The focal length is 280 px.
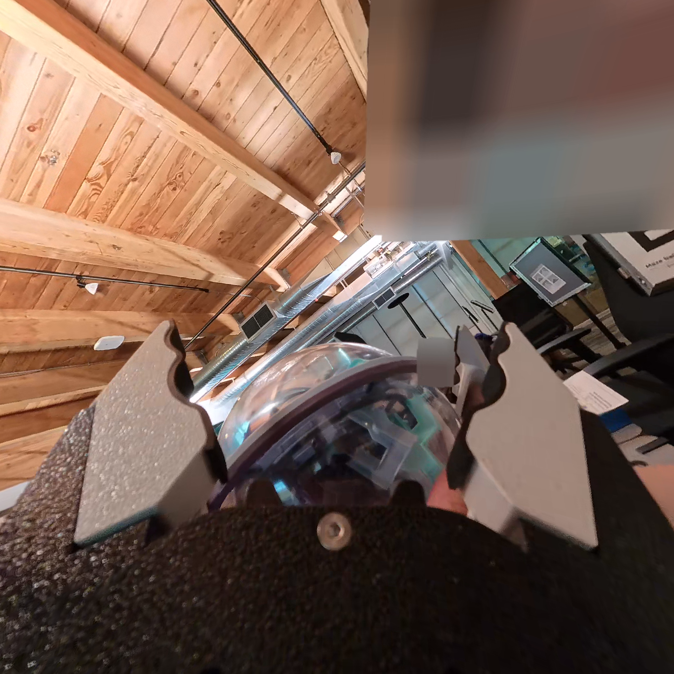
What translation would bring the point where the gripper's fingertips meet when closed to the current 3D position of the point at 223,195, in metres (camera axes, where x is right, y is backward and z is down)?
(-1.173, -2.759, -1.444)

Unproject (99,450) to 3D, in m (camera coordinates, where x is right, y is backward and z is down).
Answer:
(-0.057, -0.068, 0.027)

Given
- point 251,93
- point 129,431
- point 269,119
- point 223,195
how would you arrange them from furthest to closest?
point 223,195 → point 269,119 → point 251,93 → point 129,431

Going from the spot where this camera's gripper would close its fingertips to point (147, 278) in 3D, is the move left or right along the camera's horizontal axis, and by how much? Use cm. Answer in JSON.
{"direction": "left", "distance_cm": 222.2}

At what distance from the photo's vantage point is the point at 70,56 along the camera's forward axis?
132.4cm

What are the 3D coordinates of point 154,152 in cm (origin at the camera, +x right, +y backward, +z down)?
(-143.5, -222.6, -144.9)

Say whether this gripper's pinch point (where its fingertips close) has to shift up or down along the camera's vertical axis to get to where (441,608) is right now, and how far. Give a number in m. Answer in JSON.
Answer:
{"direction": "down", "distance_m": 0.054}

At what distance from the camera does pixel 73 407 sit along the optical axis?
4650 millimetres

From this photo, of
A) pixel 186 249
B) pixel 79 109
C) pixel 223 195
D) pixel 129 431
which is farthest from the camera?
pixel 186 249

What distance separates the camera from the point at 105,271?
291.0 centimetres

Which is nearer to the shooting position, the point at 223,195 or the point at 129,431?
the point at 129,431

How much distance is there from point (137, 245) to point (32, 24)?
1.625 meters

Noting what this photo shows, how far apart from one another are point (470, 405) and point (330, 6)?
2783mm

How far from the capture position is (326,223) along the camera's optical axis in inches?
147.11

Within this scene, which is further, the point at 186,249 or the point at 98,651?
the point at 186,249

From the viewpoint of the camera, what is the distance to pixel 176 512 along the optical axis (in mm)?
60

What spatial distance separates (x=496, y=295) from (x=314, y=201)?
2681 mm

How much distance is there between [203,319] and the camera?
4563 millimetres

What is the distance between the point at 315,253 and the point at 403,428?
4.712 m

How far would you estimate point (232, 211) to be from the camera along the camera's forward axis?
3147 mm

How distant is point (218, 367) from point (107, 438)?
16.969 ft

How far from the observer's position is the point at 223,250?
3605 millimetres

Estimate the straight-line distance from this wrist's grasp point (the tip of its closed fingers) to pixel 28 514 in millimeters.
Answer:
125

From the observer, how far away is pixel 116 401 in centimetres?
8.1

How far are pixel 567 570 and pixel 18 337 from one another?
3.906 m

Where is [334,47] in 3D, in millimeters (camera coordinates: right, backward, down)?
(-19, -2295, -2349)

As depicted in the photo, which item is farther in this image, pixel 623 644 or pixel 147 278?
pixel 147 278
